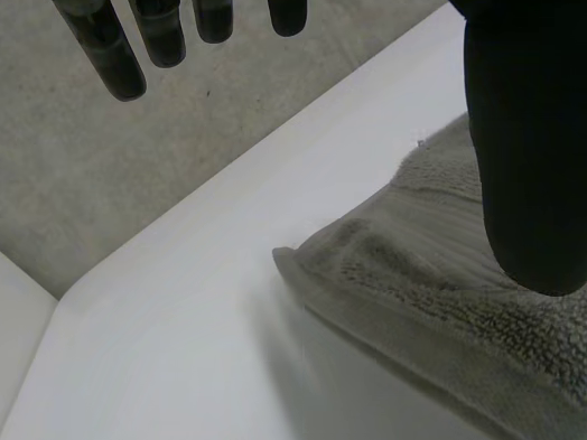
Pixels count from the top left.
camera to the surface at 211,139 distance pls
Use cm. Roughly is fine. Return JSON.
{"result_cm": 64}
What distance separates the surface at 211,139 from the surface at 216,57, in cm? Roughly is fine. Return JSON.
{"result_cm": 11}
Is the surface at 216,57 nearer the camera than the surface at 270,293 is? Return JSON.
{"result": false}
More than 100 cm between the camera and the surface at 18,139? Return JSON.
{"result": false}
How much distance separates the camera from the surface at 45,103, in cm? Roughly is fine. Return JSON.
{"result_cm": 57}
